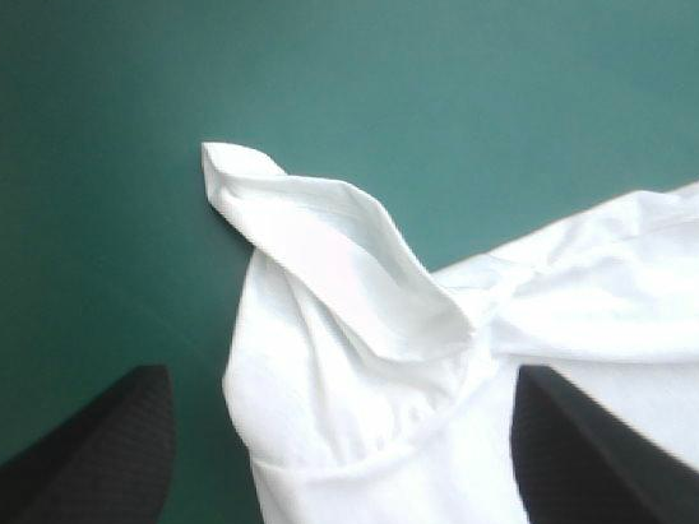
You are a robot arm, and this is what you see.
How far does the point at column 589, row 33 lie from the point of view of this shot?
roughly 332 mm
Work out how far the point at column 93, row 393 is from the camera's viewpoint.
roughly 285 mm
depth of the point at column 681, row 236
roughly 321 mm
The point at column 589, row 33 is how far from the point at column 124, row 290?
roughly 269 mm
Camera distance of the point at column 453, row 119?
roughly 319 mm
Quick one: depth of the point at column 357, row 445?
roughly 288 mm
